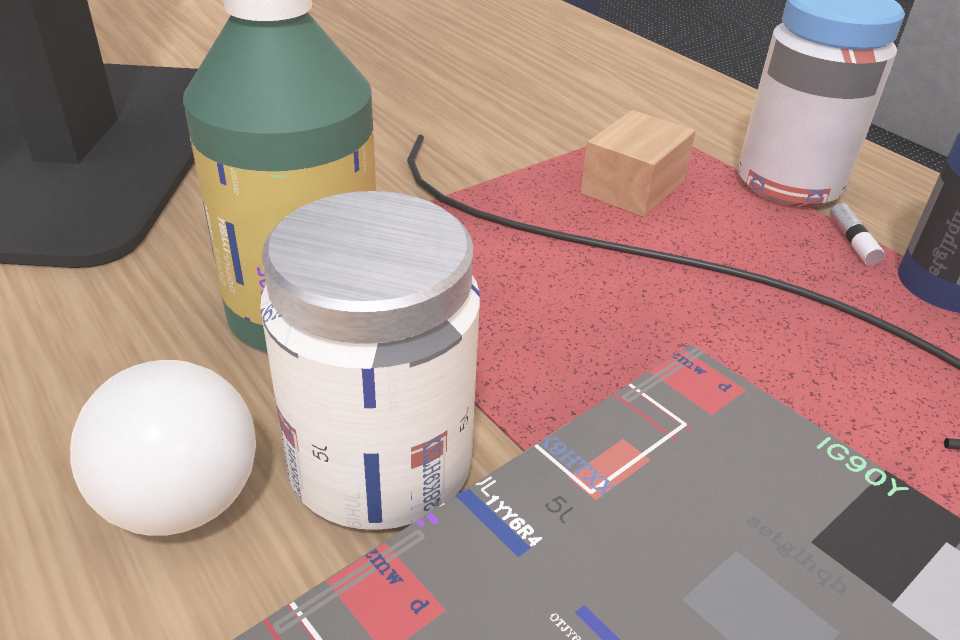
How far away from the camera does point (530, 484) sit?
0.274 m

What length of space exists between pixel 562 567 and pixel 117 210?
0.967ft

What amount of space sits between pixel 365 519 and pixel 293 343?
0.236ft

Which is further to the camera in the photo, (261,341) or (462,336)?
(261,341)

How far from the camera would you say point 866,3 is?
0.411m

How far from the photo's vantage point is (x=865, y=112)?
423 millimetres

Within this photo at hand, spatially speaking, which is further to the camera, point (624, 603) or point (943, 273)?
point (943, 273)

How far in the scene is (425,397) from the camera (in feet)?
0.801

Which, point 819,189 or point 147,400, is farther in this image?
point 819,189

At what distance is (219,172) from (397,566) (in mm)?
154

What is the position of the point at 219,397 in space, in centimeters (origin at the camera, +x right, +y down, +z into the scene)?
(-8.3, 2.5, 26.1)

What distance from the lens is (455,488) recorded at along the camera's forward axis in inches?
11.24

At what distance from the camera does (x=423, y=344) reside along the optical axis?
0.235 meters

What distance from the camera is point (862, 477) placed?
0.282 m

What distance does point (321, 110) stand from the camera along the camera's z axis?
28.9cm

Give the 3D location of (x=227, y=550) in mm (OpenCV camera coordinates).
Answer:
(-84, 77, 274)

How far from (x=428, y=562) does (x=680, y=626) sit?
0.247 feet
